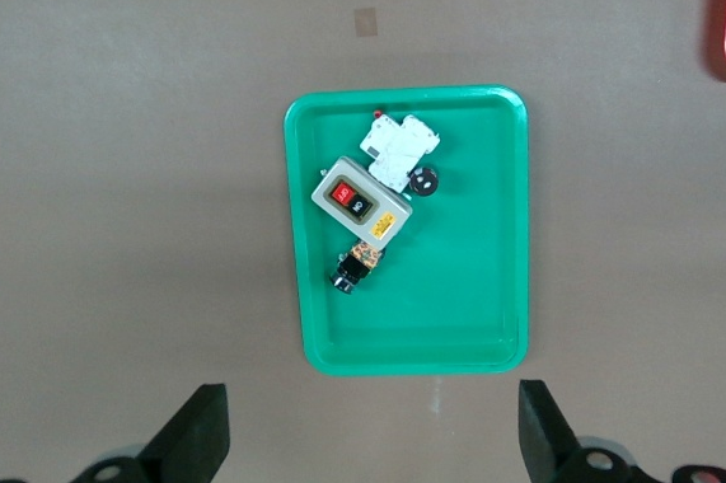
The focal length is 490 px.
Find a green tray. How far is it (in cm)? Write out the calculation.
Position in the image: (441, 308)
Edges: (404, 89), (412, 372)
Span in pixels = sqrt((412 - 404)^2 + (372 - 89)^2) = 283 px
True span: about 33.0 cm
Distance = focal length * true span / span in pixels = 490 * 33.0 / 283 = 57.1 cm
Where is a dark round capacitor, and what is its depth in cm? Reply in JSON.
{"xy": [424, 183], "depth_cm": 51.8}
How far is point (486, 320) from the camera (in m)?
0.595
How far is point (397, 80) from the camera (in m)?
0.549
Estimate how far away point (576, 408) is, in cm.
61.5
